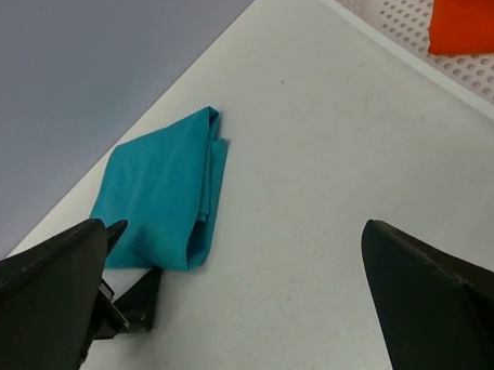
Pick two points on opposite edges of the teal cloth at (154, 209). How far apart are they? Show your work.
Real size ≈ 19.8 cm
Edge pixels: (144, 268), (169, 126)
Apparent size = √((169 − 144)² + (268 − 126)²) = 144 px
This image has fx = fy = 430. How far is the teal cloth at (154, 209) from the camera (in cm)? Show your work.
Distance = focal length × real size ÷ apparent size = 430 × 19.8 ÷ 144 = 59.1 cm
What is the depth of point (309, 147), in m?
0.474
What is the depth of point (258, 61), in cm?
58.0
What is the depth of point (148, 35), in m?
0.617
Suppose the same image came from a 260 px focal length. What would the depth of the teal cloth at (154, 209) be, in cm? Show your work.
Distance = focal length × real size ÷ apparent size = 260 × 19.8 ÷ 144 = 35.8 cm
